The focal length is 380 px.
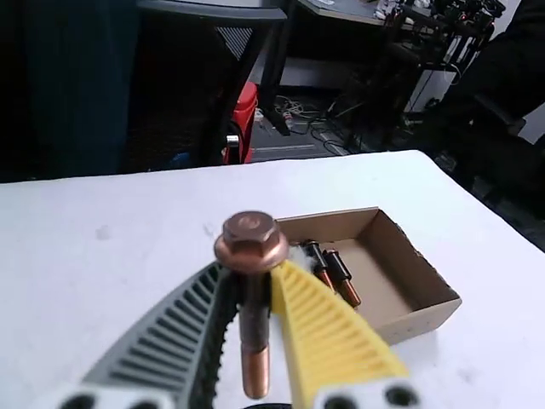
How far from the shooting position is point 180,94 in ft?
2.094

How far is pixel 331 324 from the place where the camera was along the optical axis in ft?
0.316

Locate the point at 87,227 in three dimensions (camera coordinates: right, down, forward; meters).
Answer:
(-0.208, 0.025, 0.429)

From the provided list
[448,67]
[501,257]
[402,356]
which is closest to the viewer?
[402,356]

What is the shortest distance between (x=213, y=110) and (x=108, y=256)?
0.385 metres

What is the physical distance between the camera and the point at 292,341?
0.304 ft

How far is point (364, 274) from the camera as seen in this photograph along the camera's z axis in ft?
1.499

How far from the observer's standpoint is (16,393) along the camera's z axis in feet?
0.922

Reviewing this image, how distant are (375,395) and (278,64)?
225.9cm

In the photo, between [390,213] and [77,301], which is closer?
[77,301]

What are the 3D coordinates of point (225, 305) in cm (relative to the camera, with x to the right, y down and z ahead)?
(-1.3, 2.8, 10.6)

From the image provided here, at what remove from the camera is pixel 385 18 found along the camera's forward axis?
203.9 cm

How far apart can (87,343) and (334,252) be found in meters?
0.266

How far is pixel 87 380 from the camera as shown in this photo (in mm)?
78

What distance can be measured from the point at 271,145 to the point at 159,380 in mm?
1957

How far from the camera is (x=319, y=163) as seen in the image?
0.659 metres

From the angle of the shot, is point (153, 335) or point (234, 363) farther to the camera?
point (234, 363)

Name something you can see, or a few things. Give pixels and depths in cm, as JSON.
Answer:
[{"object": "copper-coloured bolt", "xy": [248, 290], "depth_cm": 11.6}]
